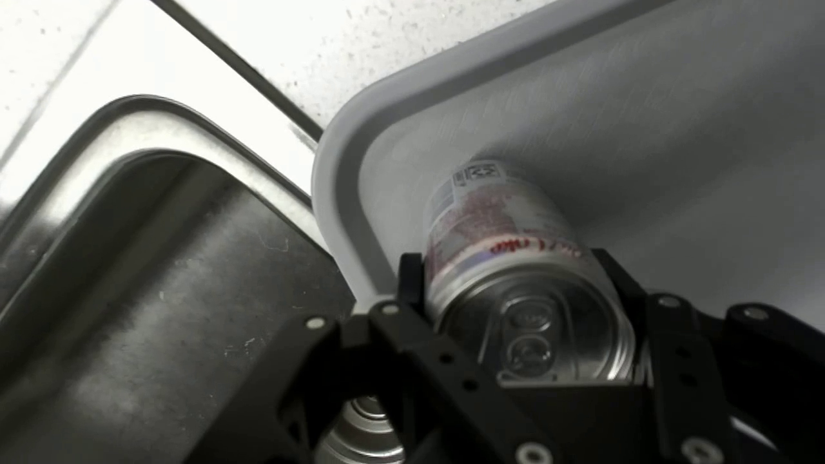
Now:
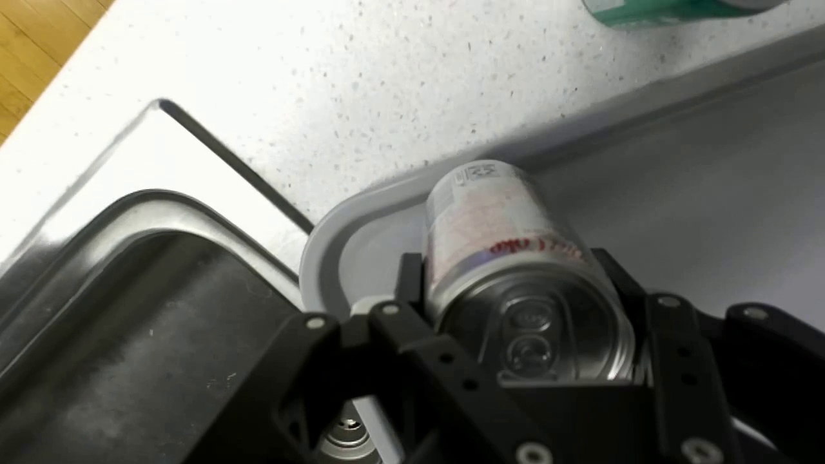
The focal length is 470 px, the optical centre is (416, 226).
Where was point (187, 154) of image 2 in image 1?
[173, 48]
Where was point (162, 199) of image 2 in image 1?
[149, 109]
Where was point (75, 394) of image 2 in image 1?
[86, 364]
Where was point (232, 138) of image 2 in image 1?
[226, 24]
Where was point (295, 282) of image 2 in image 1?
[311, 208]
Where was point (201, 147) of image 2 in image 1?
[189, 37]
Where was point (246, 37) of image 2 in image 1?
out of view
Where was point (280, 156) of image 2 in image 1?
[285, 46]
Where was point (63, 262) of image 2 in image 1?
[42, 193]
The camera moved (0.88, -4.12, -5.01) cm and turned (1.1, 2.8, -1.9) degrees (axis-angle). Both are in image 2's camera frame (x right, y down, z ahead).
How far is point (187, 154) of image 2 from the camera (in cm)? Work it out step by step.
In image 1: (173, 48)
Lens distortion: small
With the camera's turn undone = (173, 48) rotated by (-1.1, -2.8, 1.9) degrees = (151, 45)
Disparity in y = 45 - 154 = -109 px
Pixels from centre = 45 - 226 = -181 px
Depth = (focal length · move down - pixels from centre · move ahead) / disparity = (470 · (-4.12) - (-181) · (-5.01)) / (-109) = (-1936.4 - 906.81) / (-109) = -2843.21 / (-109) = 26.1 cm
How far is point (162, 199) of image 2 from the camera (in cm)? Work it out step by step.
In image 1: (149, 109)
Lens distortion: small
With the camera's turn undone = (149, 109) rotated by (-1.1, -2.8, 1.9) degrees = (123, 106)
Disparity in y = 106 - 199 = -93 px
Pixels from centre = 106 - 226 = -120 px
Depth = (focal length · move down - pixels from centre · move ahead) / disparity = (470 · (-4.12) - (-120) · (-5.01)) / (-93) = (-1936.4 - 601.2) / (-93) = -2537.6 / (-93) = 27.3 cm
